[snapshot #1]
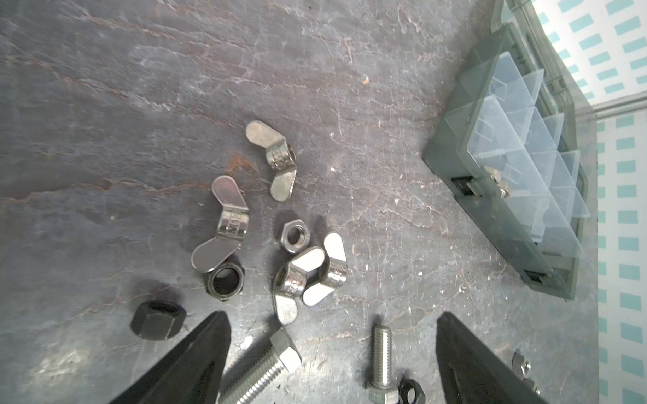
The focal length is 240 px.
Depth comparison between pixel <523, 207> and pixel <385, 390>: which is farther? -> pixel <523, 207>
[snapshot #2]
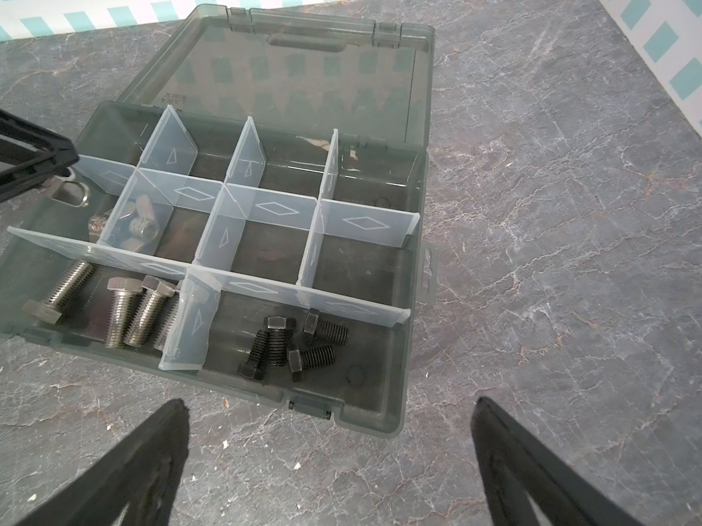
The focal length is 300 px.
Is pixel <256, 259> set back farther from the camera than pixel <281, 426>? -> yes
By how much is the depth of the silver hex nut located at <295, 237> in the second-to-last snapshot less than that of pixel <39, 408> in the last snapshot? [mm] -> 29 millimetres
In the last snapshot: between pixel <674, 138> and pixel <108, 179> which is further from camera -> pixel <674, 138>
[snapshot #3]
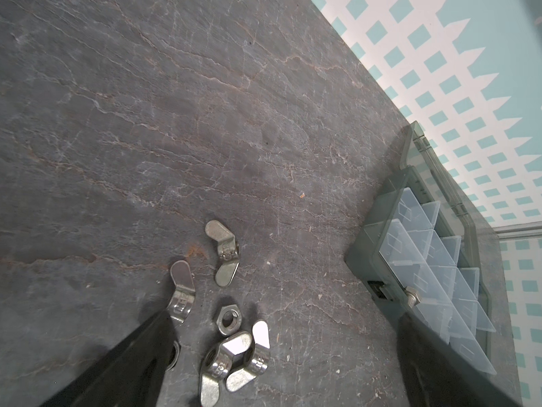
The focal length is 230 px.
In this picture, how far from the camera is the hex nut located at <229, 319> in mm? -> 205 millimetres
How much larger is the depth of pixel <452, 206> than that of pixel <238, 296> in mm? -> 308 millimetres
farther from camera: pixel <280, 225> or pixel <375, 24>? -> pixel <375, 24>
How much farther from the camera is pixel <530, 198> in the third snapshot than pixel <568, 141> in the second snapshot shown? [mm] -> 277 millimetres
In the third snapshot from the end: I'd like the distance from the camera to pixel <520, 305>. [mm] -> 346 millimetres
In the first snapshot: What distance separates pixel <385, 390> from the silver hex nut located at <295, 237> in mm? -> 135 millimetres
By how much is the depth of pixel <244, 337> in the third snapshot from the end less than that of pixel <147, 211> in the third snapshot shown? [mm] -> 29 millimetres
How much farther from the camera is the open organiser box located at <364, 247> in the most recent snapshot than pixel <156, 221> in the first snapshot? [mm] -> 136 millimetres
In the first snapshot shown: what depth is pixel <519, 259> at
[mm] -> 302 millimetres
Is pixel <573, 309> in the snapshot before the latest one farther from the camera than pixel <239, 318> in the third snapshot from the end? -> yes
